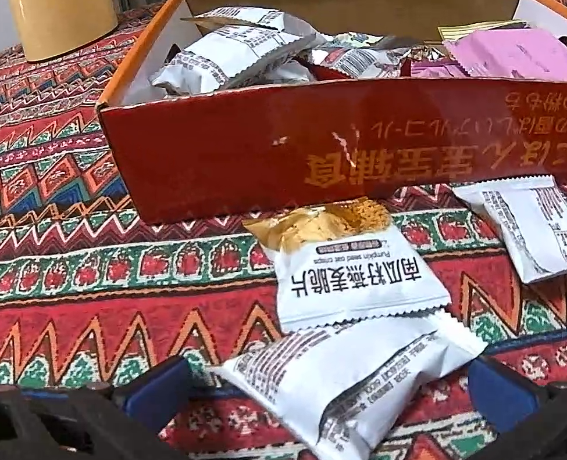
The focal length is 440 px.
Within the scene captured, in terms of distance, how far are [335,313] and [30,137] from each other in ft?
1.018

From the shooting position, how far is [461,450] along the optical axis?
12.4 centimetres

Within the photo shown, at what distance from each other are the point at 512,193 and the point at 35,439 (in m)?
0.214

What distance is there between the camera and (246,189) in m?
0.207

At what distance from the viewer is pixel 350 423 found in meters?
0.122

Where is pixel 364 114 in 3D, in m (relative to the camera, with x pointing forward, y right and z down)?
(0.178, 0.034, -0.049)

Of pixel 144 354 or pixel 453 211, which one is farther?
pixel 453 211

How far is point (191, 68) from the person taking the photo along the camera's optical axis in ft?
0.633

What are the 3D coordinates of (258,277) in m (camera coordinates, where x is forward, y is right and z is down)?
(0.189, -0.011, 0.021)

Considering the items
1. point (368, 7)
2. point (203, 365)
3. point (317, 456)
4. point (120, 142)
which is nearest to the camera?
point (317, 456)

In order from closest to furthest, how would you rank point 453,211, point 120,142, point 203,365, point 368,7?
point 203,365 < point 120,142 < point 453,211 < point 368,7

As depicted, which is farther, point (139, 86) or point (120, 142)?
point (139, 86)

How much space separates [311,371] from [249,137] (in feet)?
0.339

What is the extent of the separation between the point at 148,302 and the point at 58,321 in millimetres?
47

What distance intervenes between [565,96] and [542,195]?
0.172 feet

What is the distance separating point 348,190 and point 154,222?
0.100 meters

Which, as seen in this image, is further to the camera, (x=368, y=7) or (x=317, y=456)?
(x=368, y=7)

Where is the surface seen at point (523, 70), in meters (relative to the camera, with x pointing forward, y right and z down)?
(0.204, 0.131, -0.092)

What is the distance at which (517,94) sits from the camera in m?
0.171

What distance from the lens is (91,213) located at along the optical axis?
232 millimetres

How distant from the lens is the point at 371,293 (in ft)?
0.485

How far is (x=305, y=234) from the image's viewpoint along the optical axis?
0.168 metres

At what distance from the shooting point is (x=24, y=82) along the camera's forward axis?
430 mm
